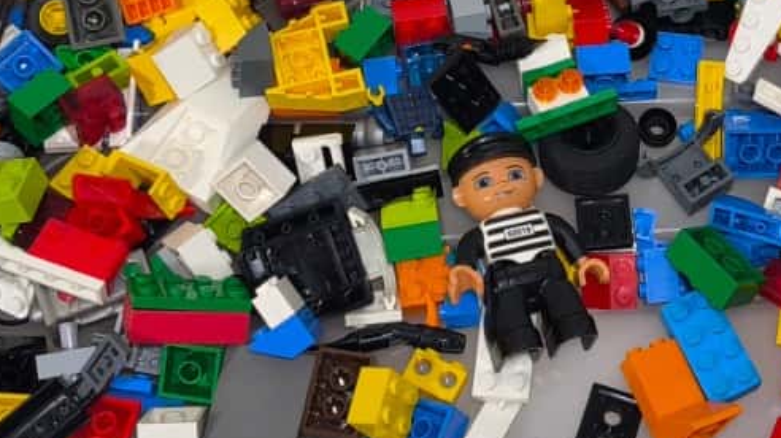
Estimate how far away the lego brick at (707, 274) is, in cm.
52.1
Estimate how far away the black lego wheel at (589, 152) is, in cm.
53.4
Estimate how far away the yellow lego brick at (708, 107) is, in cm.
55.7
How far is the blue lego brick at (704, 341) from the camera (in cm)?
52.4
